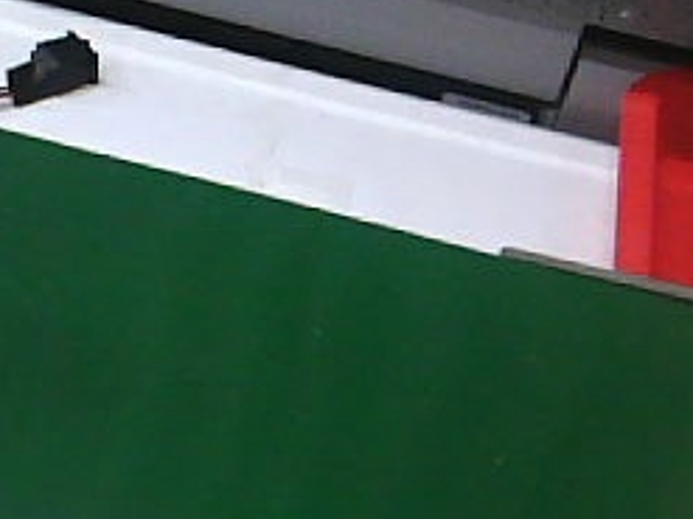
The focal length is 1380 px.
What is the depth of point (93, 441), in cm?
35.9
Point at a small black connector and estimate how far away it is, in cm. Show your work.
Position in the image: (63, 65)
Opposite edges: (9, 84), (93, 53)
Apparent size = √((93 - 9)² + (84 - 53)²) = 90 px
Physical size ≈ 3.7 cm
Distance = focal length × physical size / apparent size = 1380 × 3.7 / 90 = 56.7 cm
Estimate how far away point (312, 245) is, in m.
0.419
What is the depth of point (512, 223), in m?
0.546
